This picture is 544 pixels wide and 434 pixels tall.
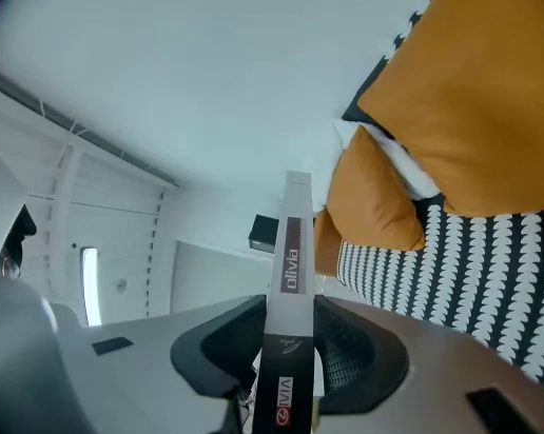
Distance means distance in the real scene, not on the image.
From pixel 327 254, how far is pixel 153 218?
9.877ft

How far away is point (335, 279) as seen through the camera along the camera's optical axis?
1.590 metres

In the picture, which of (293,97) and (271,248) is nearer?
(293,97)

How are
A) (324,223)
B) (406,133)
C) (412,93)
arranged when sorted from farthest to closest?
(324,223), (406,133), (412,93)

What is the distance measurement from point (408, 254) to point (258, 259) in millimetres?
2604

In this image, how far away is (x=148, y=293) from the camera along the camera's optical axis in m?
2.634

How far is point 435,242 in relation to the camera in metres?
0.294

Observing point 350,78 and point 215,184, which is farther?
point 215,184

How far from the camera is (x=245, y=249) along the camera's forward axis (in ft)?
9.121

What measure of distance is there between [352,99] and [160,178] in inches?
114.46

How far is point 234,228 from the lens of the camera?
277.1cm

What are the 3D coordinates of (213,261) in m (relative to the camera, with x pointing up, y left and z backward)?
(-0.850, 1.128, -2.939)

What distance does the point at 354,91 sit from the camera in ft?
1.229

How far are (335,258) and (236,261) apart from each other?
7.785 feet

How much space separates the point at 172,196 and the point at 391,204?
3.264 m

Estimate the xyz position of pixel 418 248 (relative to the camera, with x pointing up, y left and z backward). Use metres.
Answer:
(-0.090, -0.420, -0.348)

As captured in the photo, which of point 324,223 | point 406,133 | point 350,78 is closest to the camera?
point 406,133

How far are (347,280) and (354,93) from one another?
0.829 m

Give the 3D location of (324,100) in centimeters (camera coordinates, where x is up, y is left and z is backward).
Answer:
(40.3, -17.0, -45.9)

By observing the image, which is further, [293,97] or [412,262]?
[293,97]

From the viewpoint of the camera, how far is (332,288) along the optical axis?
5.270 feet

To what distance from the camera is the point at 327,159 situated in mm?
563

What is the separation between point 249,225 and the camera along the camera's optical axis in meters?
2.771
